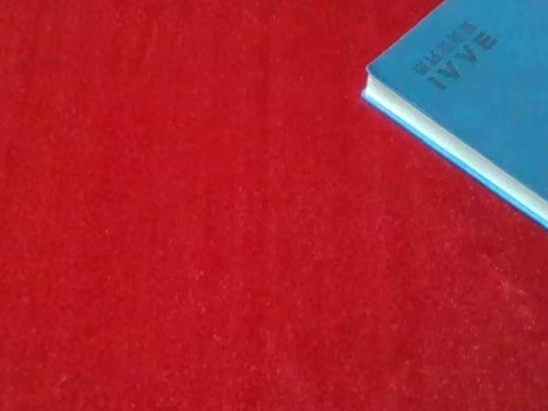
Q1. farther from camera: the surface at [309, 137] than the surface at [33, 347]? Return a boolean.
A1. true

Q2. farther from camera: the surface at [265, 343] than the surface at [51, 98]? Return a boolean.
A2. false

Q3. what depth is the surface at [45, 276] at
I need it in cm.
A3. 36.9 centimetres

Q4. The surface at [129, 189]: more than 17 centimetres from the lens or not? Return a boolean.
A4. true

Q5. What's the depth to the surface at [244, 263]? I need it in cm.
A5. 37.6 centimetres

